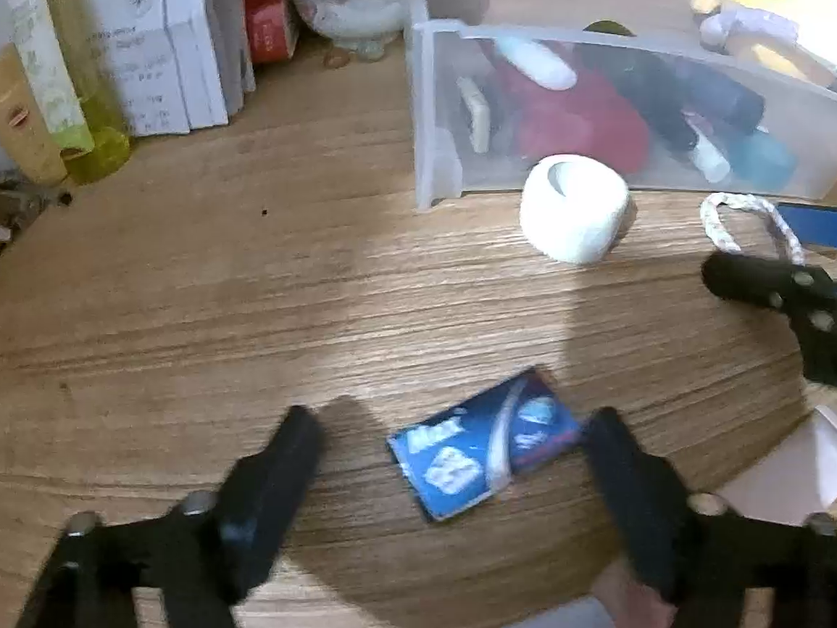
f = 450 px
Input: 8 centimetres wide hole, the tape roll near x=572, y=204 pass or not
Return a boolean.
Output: true
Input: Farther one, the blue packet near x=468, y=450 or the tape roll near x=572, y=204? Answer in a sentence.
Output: The tape roll is the more distant one.
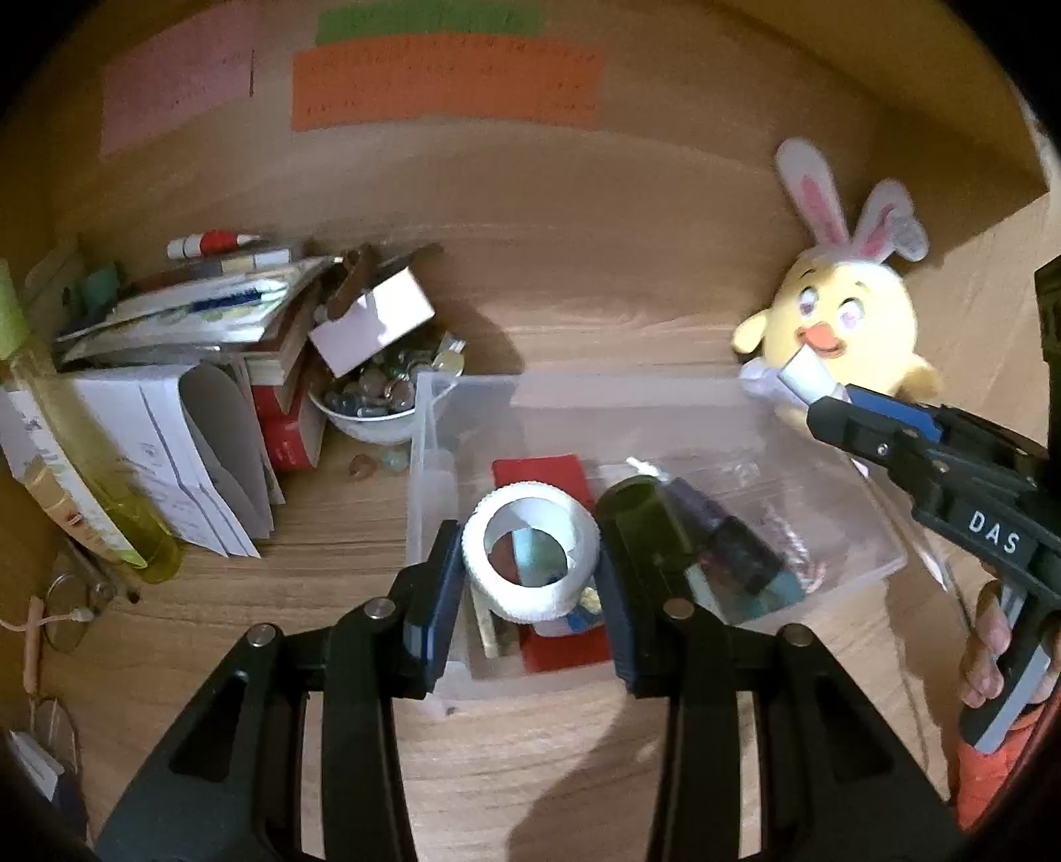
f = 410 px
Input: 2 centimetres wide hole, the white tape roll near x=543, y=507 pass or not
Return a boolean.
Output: false
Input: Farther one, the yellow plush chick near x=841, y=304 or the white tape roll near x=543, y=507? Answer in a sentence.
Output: The yellow plush chick is the more distant one.
